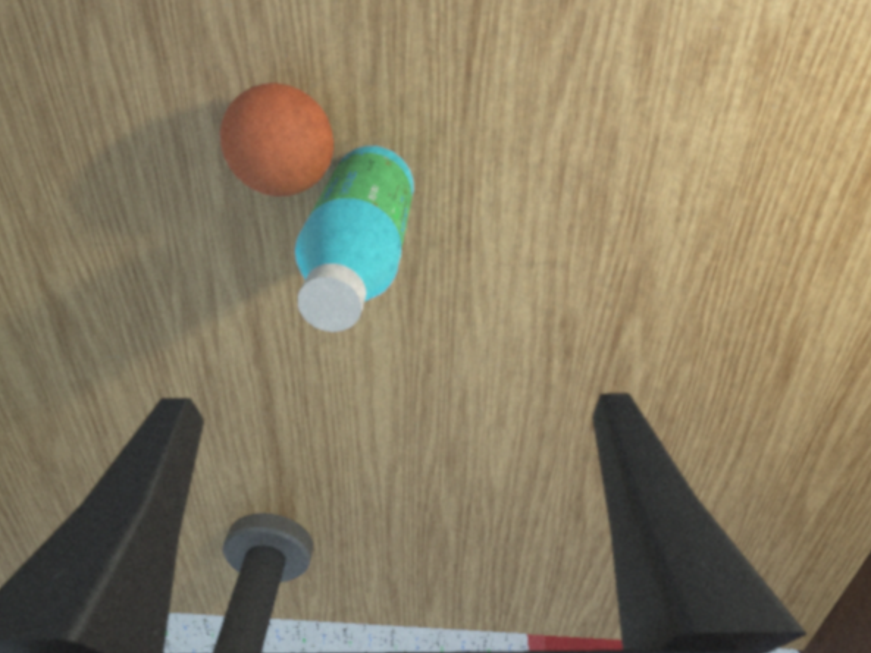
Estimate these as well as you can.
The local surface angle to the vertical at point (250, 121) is 52°.
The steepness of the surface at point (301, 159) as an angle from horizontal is 39°.
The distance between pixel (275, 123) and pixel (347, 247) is 0.095 meters.
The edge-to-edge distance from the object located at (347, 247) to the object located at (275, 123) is 0.004 meters.
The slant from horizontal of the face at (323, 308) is 0°.
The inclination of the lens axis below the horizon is 56°.
